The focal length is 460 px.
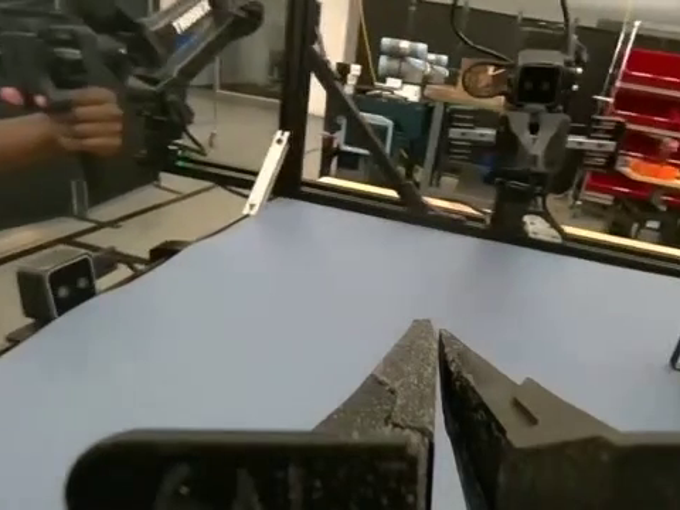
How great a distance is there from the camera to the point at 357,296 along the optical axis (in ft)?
1.542

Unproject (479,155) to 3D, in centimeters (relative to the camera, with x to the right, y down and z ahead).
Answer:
(15.4, -10.9, 49.2)

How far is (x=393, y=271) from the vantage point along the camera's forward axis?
0.534 m

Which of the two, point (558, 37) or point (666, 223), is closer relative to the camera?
point (558, 37)

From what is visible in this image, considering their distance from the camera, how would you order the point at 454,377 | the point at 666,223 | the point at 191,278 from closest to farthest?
the point at 454,377
the point at 191,278
the point at 666,223

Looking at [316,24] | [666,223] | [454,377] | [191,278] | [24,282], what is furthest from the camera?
[666,223]

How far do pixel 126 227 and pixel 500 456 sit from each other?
294.4cm

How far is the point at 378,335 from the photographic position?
40.7 centimetres

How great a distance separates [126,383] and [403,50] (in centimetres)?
257.4

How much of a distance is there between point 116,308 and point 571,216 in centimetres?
330.4

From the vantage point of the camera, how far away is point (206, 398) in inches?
12.40

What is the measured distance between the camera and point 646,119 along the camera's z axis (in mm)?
3110

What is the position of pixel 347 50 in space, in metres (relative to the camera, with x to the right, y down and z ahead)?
(0.074, -1.662, 3.740)

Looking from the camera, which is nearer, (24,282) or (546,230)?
(24,282)

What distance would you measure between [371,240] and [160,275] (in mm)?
269

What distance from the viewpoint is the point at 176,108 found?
760 millimetres

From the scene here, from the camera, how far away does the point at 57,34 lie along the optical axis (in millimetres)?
483

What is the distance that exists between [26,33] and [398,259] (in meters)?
0.446

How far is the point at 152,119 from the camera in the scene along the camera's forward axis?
0.786m

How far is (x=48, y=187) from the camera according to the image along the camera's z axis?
2656 millimetres

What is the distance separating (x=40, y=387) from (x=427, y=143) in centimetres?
241.5

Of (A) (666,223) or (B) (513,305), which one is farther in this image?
(A) (666,223)

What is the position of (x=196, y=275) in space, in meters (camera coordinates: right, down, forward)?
(-0.142, 0.021, 0.474)
